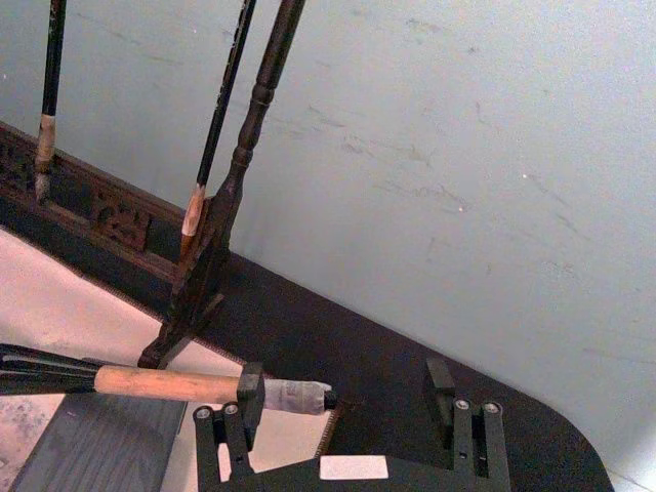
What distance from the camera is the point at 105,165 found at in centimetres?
48.8

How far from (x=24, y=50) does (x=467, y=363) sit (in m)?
0.620

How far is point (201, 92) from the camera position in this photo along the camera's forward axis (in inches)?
16.68

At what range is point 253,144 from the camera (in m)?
0.256

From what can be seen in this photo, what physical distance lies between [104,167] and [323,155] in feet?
0.918

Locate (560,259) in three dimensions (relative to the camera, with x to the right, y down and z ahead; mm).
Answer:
(224, 13, 384)

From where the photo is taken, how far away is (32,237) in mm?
364

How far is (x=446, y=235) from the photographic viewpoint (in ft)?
1.332

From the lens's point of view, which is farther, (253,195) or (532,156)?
(253,195)

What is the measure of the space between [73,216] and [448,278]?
347mm

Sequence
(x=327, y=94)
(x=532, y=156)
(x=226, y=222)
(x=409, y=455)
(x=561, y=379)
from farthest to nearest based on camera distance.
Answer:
(x=561, y=379), (x=327, y=94), (x=532, y=156), (x=409, y=455), (x=226, y=222)

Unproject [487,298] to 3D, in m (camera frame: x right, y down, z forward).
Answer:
(0.167, 0.054, 0.417)

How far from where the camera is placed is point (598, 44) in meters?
0.319

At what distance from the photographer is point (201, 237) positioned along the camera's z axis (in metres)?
0.276

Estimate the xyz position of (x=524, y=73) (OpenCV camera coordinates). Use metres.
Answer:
(0.168, -0.147, 0.339)

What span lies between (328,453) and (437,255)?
22.0cm

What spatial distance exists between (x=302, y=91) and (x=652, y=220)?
1.110 ft

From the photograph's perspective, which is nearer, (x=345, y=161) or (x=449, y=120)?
(x=449, y=120)

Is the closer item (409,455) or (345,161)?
(409,455)

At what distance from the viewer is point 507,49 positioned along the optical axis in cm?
33.7

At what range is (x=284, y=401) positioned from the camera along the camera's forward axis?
18.6 centimetres

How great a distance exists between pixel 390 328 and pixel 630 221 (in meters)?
0.252

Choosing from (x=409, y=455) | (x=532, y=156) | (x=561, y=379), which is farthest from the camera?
(x=561, y=379)
